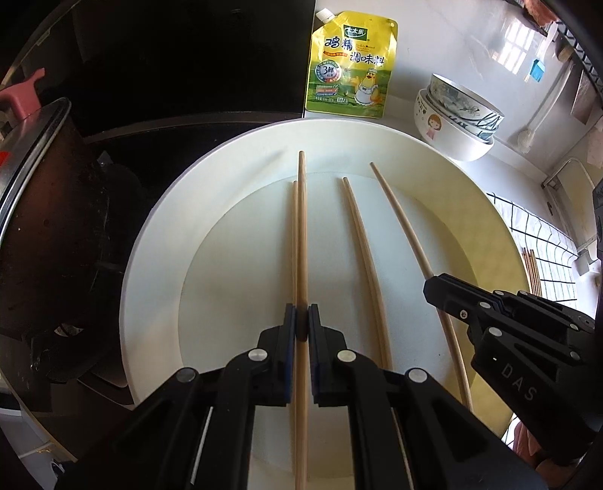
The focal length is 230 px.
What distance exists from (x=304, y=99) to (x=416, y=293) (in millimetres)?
265

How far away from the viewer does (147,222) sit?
111 millimetres

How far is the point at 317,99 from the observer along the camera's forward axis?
0.934ft

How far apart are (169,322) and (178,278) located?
32mm

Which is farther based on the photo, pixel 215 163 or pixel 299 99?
pixel 299 99

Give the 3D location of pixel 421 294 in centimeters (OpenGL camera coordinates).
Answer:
(9.8, -3.4, -16.6)

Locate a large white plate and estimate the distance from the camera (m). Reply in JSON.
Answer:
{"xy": [151, 234], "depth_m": 0.114}

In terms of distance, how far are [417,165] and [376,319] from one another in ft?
0.46

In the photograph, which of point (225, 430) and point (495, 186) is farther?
point (495, 186)

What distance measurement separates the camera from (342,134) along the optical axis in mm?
172

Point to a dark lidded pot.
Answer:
[49, 211]

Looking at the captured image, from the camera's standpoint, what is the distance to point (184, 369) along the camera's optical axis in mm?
67

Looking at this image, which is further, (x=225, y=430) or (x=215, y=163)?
(x=215, y=163)

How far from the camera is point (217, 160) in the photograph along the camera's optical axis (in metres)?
0.14

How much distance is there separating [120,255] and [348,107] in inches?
13.29

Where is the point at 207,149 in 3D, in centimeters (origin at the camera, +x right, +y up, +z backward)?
(-11.7, 12.9, -25.1)

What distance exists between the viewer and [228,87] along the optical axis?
234 millimetres

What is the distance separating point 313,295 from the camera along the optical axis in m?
0.16

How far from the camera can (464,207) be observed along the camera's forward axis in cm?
17.2
